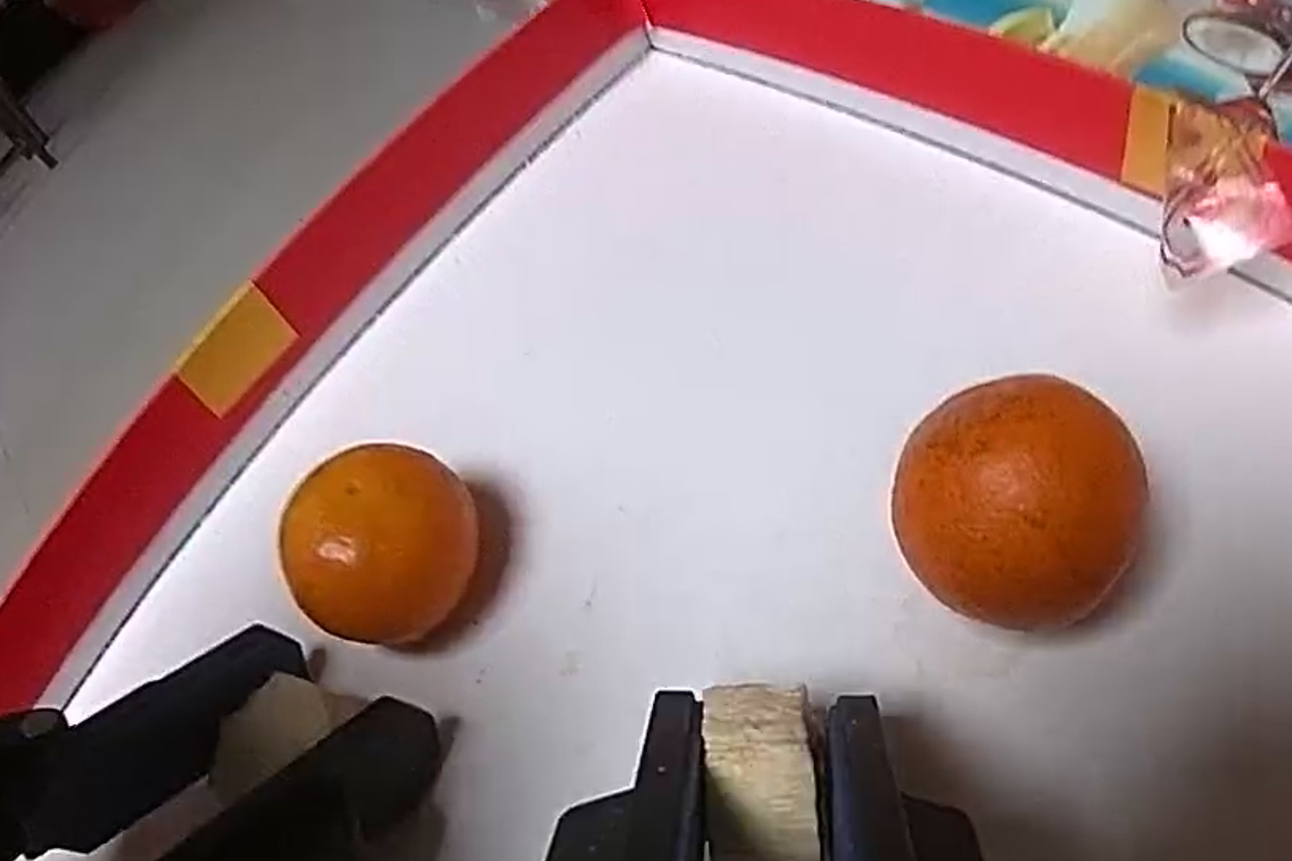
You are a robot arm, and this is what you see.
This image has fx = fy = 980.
Question: Is the brown round fruit located at [1017, 494] small enough across to fit a 2.4 inches opening? True or false?
Answer: True

